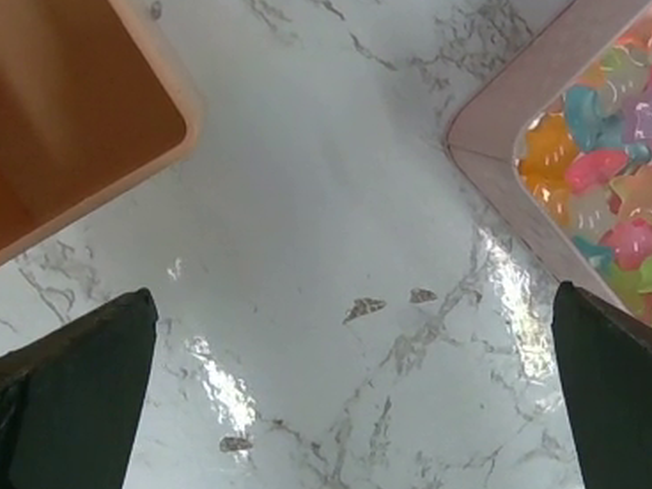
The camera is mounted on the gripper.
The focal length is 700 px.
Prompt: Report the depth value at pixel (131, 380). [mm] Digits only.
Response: 137

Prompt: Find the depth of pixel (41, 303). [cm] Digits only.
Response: 21.6

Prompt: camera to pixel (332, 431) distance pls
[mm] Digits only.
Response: 239

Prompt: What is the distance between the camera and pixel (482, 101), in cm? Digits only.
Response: 20.7

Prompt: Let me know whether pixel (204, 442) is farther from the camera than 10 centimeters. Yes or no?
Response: Yes

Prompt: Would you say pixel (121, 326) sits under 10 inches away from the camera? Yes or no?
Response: Yes

